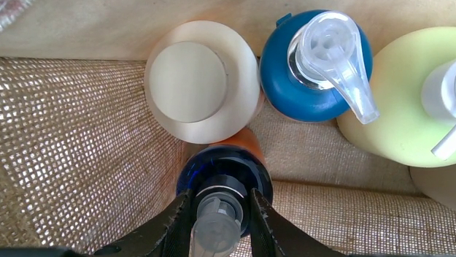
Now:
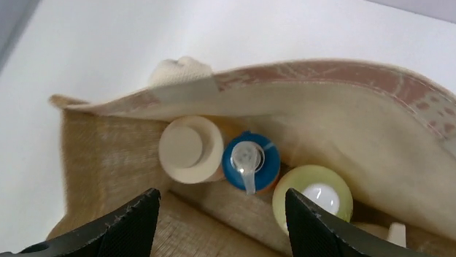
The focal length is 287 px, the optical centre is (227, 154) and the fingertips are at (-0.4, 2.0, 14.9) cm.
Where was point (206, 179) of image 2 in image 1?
[248, 122]
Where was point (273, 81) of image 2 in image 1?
out of view
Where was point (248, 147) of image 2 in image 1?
[331, 25]
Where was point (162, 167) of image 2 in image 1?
[166, 135]
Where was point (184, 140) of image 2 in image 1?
[191, 70]
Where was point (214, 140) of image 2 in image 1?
[234, 51]
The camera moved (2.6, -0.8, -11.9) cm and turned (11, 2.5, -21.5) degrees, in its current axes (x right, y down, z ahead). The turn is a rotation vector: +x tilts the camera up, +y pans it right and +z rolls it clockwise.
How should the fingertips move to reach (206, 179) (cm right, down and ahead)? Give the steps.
In image 1: (248, 122)
Lens distortion: small
Without the rotation = (248, 122) rotated by (-11, -2.5, 21.5) degrees = (236, 184)
Parallax in x = 236 - 206 = 30 px
Pixels from centre = 236 - 227 = 9 px
Depth = (focal length · move right - pixels from centre · move ahead) / parallax = (287 · 2.6 - 9 · (-11.9)) / 30 = (746.2 - (-107.1)) / 30 = 853.3 / 30 = 28.4 cm
Right of the camera = (x - centre x) · depth / focal length = (206 - 227) · 28.4 / 287 = -2.1 cm
Down from the camera = (y - centre y) · depth / focal length = (179 - 154) · 28.4 / 287 = 2.5 cm
Offset = (right, down, depth) - fingertips = (-2.1, 2.5, 28.4) - (-0.4, 2.0, 14.9) = (-1.7, 0.5, 13.5) cm
If I closed now, would that point be between the fingertips? no
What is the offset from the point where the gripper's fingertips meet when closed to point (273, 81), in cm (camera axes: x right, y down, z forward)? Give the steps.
In image 1: out of view, so can't triangulate
Depth ≈ 17.2 cm
Right of the camera = (x - centre x) · depth / focal length = (273 - 227) · 17.2 / 287 = 2.8 cm
Down from the camera = (y - centre y) · depth / focal length = (81 - 154) · 17.2 / 287 = -4.4 cm
Offset = (right, down, depth) - fingertips = (2.8, -4.4, 17.2) - (-0.4, 2.0, 14.9) = (3.2, -6.4, 2.3) cm
If I closed now, would that point be between the fingertips? no
